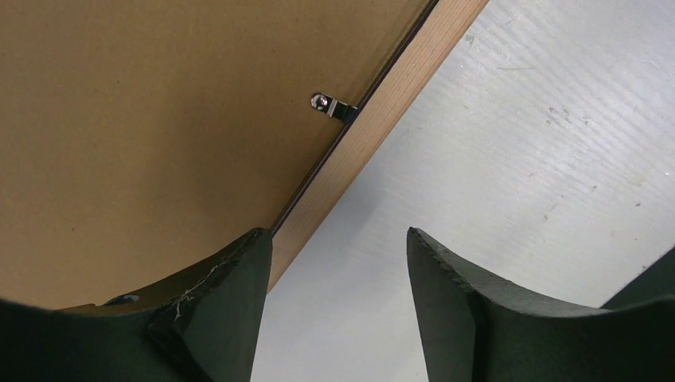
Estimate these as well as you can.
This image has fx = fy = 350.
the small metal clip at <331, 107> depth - 6.1 inches.
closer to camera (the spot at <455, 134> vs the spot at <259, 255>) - The spot at <259, 255>.
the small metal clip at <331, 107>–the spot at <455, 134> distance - 2.5 inches.
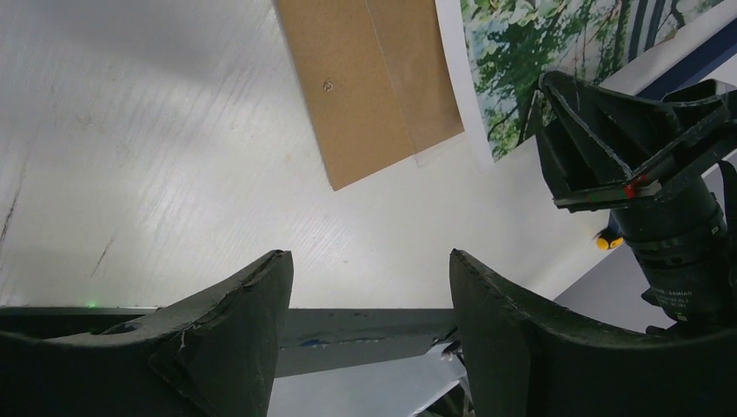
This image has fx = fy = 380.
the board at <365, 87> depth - 7.7 inches.
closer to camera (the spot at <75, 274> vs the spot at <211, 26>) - The spot at <211, 26>.
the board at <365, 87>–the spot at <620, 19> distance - 7.0 inches.
